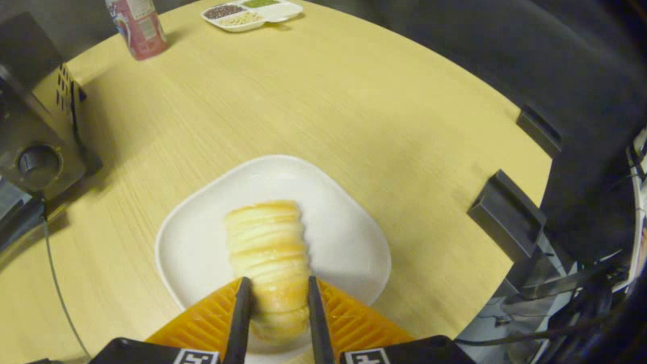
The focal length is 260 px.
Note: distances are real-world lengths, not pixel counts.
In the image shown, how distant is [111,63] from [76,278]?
1.325ft

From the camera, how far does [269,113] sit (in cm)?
23.0

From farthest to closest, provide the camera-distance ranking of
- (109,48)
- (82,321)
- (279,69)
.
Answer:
(109,48)
(279,69)
(82,321)

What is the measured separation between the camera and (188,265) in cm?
14.7

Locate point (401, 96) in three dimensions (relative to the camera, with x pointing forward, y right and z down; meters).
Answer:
(0.259, 0.085, -0.103)

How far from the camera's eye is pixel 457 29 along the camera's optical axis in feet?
1.769

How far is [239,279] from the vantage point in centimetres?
13.2

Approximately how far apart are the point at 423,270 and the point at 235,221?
5.00 inches

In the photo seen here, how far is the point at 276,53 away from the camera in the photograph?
0.947 feet

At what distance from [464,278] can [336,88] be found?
0.229 metres

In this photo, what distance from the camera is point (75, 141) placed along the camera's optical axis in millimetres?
153

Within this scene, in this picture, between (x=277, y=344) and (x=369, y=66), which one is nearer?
(x=277, y=344)

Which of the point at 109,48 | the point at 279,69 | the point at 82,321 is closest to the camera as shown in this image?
the point at 82,321

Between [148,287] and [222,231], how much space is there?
0.072 metres

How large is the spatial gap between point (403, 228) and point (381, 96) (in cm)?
15.9

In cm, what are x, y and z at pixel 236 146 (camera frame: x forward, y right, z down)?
(20.8, -7.1, -3.4)

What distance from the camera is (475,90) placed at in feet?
0.948

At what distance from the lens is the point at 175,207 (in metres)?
0.173

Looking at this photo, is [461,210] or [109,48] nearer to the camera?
[461,210]

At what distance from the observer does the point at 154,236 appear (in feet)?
0.521

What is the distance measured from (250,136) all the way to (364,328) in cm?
18.4

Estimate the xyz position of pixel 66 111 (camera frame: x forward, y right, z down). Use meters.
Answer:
(0.157, -0.247, -0.083)

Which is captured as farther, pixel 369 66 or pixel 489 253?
pixel 369 66
